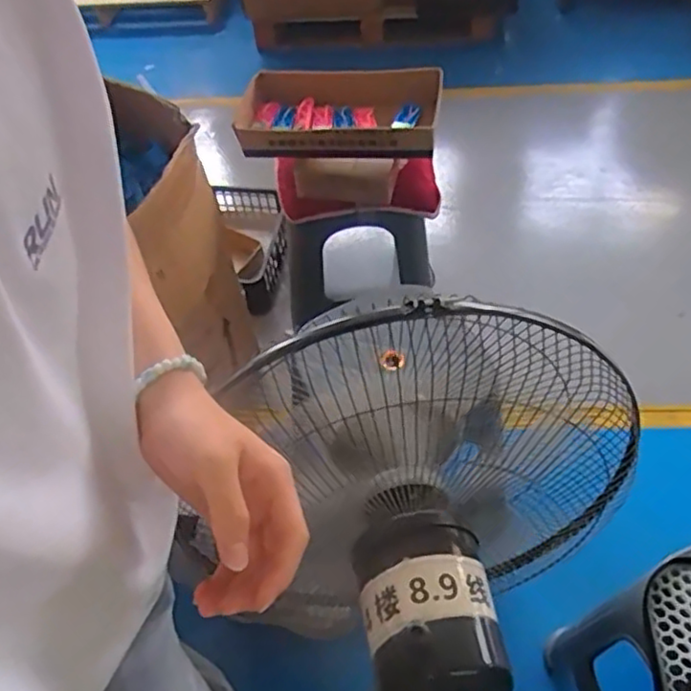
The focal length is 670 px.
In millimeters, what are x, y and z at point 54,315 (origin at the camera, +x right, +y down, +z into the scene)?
(-144, -15, 331)

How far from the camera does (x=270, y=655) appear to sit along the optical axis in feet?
4.413

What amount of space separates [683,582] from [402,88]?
3.786 feet

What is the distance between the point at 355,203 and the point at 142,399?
1.107 metres

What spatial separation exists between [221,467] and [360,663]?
3.706 ft

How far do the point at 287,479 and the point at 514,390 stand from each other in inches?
13.71

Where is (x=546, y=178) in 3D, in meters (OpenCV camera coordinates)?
(0.722, -0.599, 2.400)

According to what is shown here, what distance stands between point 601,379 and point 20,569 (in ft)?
1.620

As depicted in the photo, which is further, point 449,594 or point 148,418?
point 449,594

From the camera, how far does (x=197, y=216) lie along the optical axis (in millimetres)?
1283

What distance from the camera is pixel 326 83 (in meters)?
1.576

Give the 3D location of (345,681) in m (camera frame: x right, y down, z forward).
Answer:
(0.001, 0.671, 1.335)

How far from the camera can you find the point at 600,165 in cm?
245.7

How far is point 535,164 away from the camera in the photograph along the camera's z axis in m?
2.500

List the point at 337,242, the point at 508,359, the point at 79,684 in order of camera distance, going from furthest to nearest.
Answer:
the point at 337,242, the point at 508,359, the point at 79,684

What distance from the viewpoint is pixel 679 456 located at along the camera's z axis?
1.634 meters

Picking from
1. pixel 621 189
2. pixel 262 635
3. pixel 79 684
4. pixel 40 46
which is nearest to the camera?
pixel 40 46

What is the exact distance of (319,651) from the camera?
1.360 m

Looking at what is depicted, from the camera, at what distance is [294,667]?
52.88 inches

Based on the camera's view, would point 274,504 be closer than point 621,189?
Yes

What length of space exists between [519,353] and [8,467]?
475mm

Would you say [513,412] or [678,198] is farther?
[678,198]

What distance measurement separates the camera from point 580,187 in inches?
92.34
